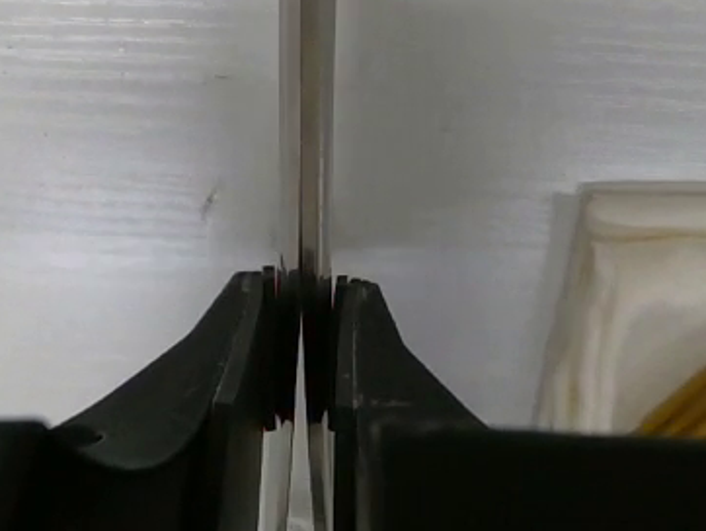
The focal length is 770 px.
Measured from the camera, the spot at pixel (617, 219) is 6.2 in away.
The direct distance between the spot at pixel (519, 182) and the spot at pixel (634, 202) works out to 0.9 in.
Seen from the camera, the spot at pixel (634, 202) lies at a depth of 6.2 in.
